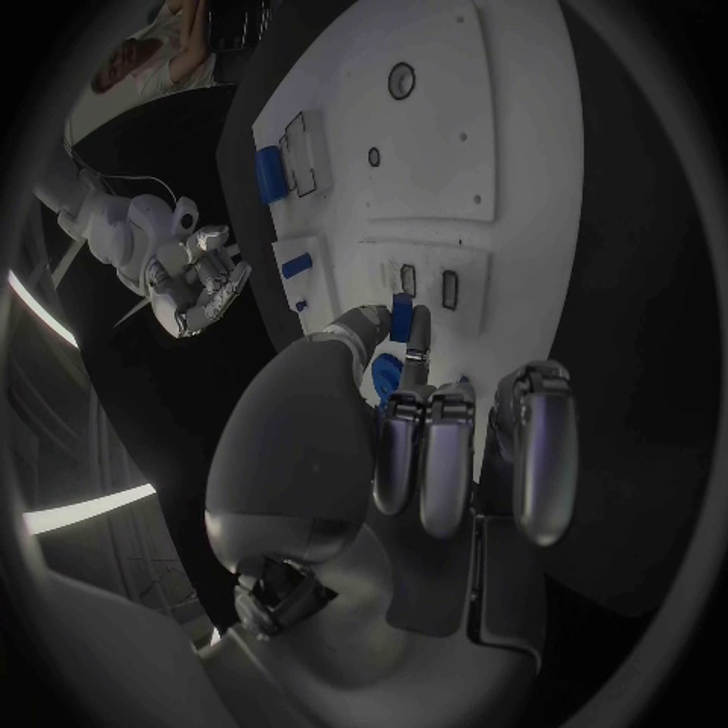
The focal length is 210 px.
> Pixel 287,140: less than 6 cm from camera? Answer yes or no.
no
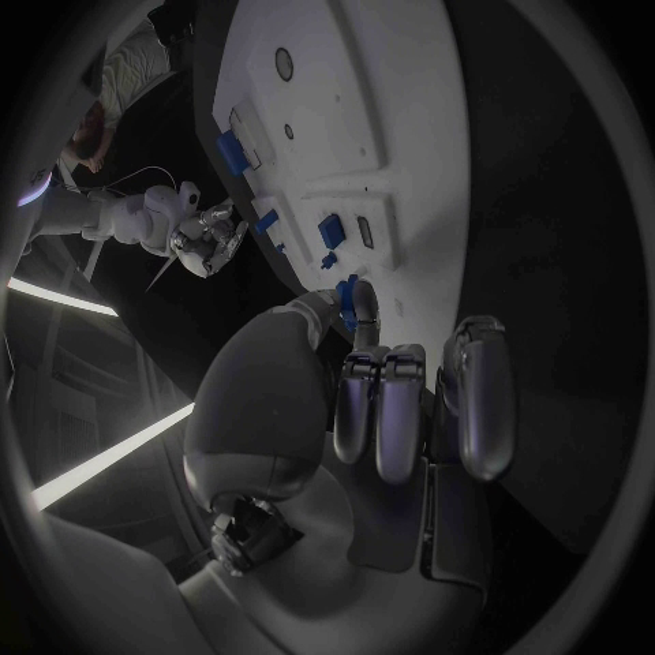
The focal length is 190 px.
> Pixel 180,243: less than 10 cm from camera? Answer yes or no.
no
